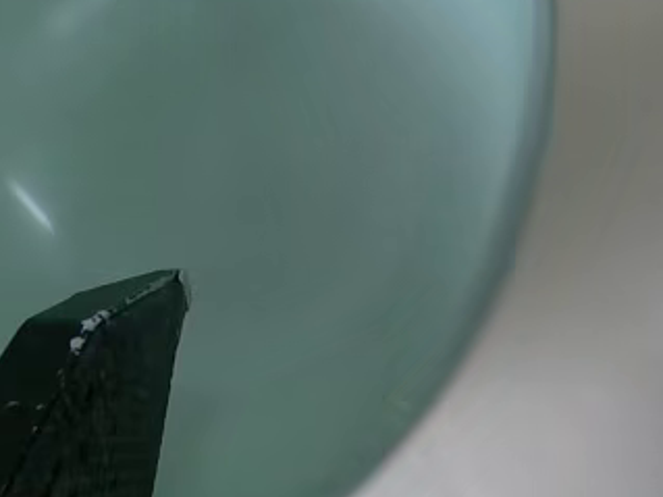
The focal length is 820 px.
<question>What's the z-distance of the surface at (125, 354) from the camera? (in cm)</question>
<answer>8.1 cm.</answer>
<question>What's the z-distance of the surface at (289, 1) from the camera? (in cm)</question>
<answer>14.1 cm.</answer>
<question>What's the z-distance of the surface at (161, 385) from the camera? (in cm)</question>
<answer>9.4 cm.</answer>
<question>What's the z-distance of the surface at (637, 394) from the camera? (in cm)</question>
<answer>10.9 cm.</answer>
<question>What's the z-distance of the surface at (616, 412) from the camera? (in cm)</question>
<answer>11.1 cm.</answer>
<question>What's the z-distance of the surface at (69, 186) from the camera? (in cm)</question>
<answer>15.3 cm.</answer>
